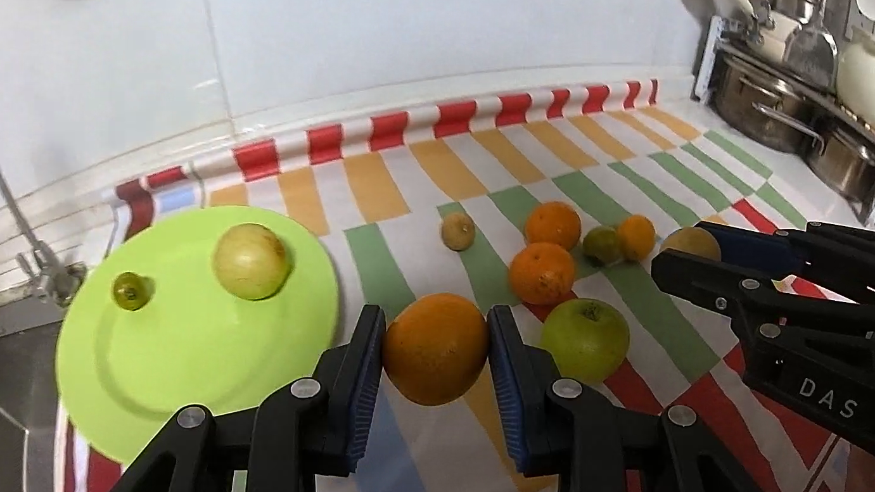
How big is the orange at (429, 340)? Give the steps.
Physical size ≈ 3.0 cm
Endpoints: (401, 312), (473, 384)
Size in pixels = √((473 - 401)² + (384 - 312)²) = 102 px
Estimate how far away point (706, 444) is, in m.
0.052
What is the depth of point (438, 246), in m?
0.287
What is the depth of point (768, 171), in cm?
36.2
